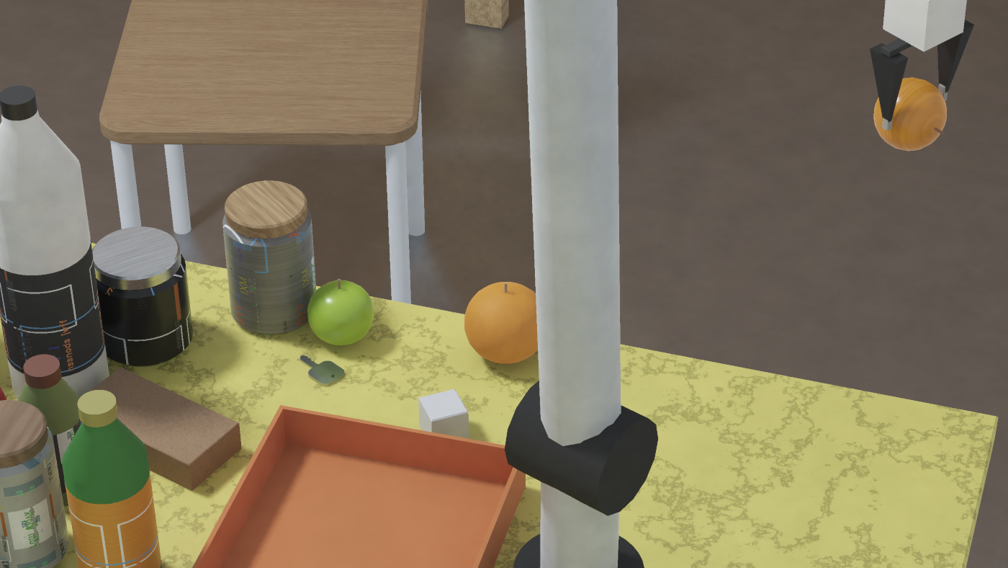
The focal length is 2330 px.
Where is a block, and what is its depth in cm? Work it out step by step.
Location: (443, 414)
Edge pixels: (419, 414), (468, 414)
Span in the image = 468 - 419 = 49 px
Actual span ≈ 4.4 cm
Depth = focal length * actual span / span in the image = 2330 * 4.4 / 49 = 209.2 cm
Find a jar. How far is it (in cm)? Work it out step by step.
Location: (142, 296)
Edge pixels: (134, 227), (153, 365)
Span in the image = sqrt((153 - 134)^2 + (365 - 227)^2) = 139 px
Actual span ≈ 12.8 cm
Depth = focal length * actual span / span in the image = 2330 * 12.8 / 139 = 214.6 cm
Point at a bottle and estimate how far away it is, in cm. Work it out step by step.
Location: (109, 490)
Edge pixels: (66, 487), (150, 475)
Span in the image = sqrt((150 - 66)^2 + (487 - 475)^2) = 85 px
Actual span ≈ 6.6 cm
Depth = focal length * actual span / span in the image = 2330 * 6.6 / 85 = 180.9 cm
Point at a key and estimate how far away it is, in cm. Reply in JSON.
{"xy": [323, 371], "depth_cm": 214.7}
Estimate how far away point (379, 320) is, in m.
2.213
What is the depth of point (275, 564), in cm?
194.7
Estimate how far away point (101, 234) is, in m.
3.775
